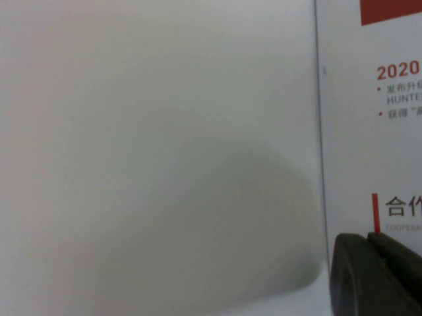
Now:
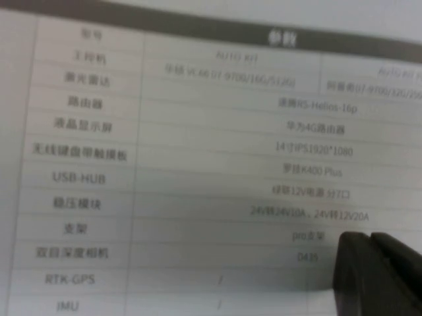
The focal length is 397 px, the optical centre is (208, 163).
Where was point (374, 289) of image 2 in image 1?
on the gripper
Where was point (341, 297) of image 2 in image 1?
on the gripper
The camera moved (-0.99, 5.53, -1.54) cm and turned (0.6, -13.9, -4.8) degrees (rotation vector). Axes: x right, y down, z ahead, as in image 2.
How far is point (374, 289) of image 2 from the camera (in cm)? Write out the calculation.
Same point in image 1: it moves with the camera, so can't triangulate
Estimated depth ≈ 8.1 cm
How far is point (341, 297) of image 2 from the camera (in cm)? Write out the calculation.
Same point in image 1: it moves with the camera, so can't triangulate
Estimated depth ≈ 10.7 cm
